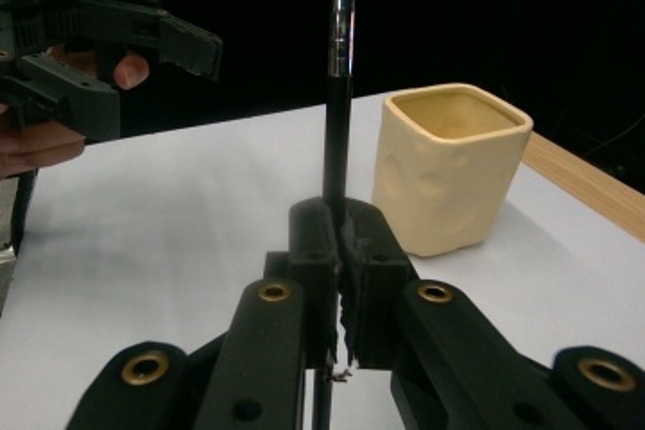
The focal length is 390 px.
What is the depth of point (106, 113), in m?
0.15
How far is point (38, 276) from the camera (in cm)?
31.5
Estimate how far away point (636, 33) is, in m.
1.11
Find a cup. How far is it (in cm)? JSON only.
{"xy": [455, 180], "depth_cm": 25.8}
